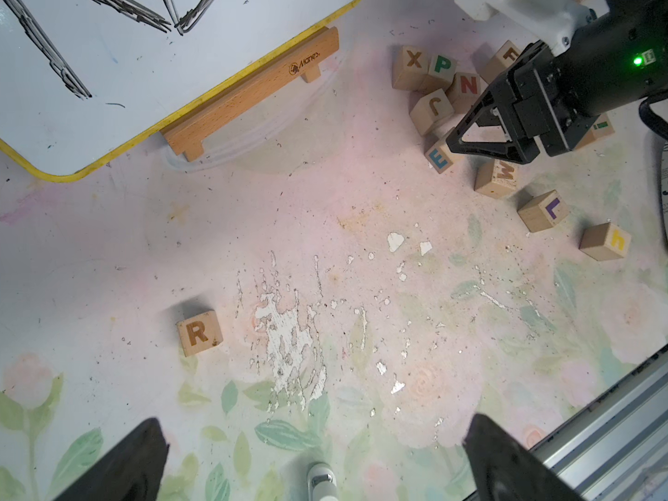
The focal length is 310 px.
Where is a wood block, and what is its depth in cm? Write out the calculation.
Location: (200, 329)
Opposite edges: (194, 317), (205, 349)
Size in pixels = √((205 − 194)² + (349 − 317)²) = 34 px
Real size ≈ 2.9 cm
Depth = focal length × real size / size in pixels = 310 × 2.9 / 34 = 26.4 cm
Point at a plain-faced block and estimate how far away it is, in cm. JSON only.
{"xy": [497, 174], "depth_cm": 33.3}
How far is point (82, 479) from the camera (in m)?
0.070
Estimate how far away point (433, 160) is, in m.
0.352
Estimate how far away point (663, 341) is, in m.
0.365
